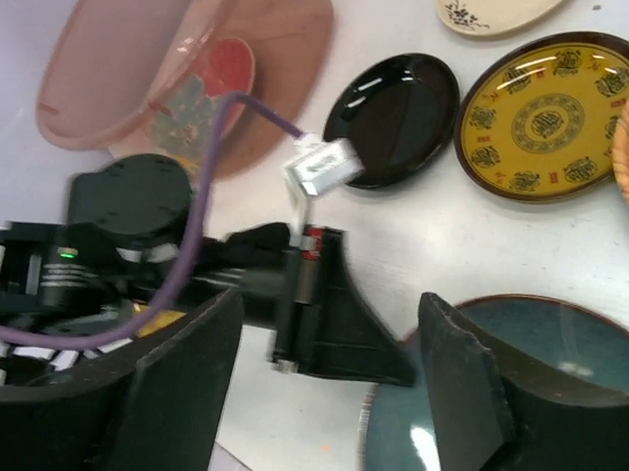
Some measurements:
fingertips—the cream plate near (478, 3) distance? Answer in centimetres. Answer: 41.2 centimetres.
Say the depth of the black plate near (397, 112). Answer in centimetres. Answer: 44.5 centimetres.
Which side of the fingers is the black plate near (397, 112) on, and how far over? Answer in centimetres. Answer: Right: 5.3 centimetres.
